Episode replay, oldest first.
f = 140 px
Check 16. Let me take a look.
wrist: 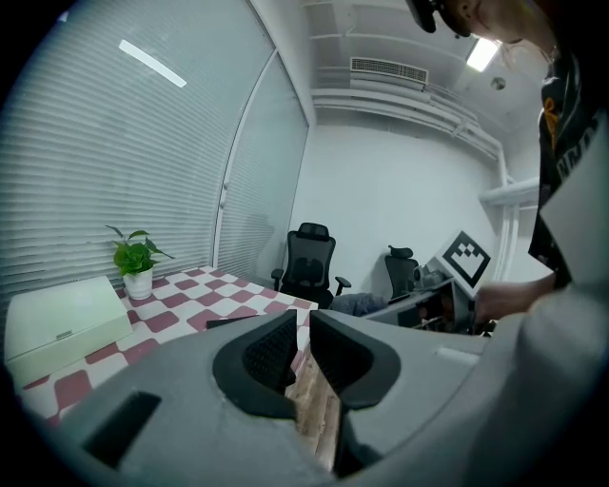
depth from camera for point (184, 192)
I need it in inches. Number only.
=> 19.9
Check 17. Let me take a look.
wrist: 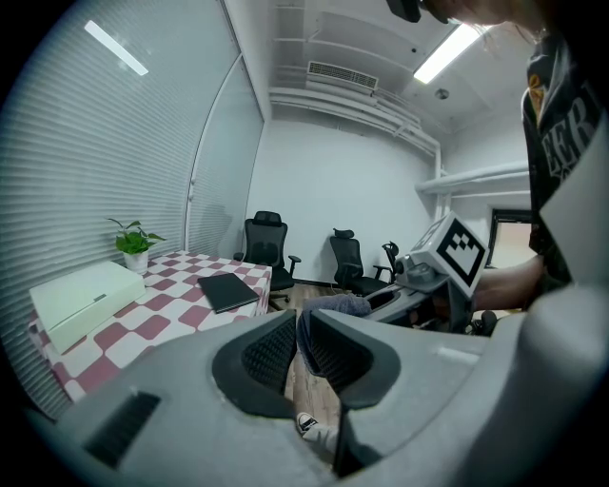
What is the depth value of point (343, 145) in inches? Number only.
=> 82.2
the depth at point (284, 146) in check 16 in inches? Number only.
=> 49.8
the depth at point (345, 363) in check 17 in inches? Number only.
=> 2.6
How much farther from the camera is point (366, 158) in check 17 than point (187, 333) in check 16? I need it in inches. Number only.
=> 75.0
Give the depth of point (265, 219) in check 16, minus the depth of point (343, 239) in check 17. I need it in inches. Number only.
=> -32.6
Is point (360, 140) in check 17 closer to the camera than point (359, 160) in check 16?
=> no
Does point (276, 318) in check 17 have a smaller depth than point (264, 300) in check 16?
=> yes
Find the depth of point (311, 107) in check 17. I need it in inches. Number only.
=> 67.6
